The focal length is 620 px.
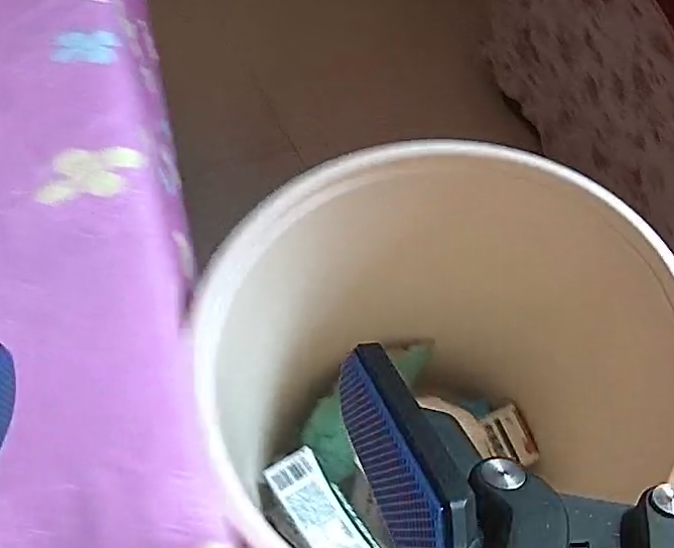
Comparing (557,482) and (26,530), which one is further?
(557,482)

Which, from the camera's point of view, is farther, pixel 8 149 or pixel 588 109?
pixel 588 109

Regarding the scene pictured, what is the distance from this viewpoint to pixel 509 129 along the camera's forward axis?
913 millimetres

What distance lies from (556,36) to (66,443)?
0.742 metres

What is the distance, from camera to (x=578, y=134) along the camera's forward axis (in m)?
0.742

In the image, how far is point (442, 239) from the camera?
393mm

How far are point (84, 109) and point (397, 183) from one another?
18.3 centimetres

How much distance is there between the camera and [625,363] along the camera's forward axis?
0.344 metres

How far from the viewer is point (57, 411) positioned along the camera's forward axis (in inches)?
6.46

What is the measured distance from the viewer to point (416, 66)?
3.320ft

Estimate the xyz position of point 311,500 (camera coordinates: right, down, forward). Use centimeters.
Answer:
(-1.0, 14.7, 38.6)

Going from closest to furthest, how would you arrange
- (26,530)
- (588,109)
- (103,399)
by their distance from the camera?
(26,530) → (103,399) → (588,109)

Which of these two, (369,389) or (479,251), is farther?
(479,251)

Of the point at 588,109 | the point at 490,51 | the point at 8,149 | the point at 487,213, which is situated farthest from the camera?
the point at 490,51

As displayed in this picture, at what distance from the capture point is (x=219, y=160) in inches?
34.37

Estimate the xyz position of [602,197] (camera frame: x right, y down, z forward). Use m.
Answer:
(0.154, -0.037, 0.330)

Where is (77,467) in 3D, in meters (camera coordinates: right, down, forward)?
(-0.068, 0.056, 0.154)

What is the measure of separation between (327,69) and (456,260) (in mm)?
699

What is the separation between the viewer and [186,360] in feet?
0.610

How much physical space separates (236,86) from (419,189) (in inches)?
27.64

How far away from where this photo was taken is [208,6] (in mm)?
1148

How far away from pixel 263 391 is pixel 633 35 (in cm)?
50.1

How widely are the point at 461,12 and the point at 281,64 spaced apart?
399mm
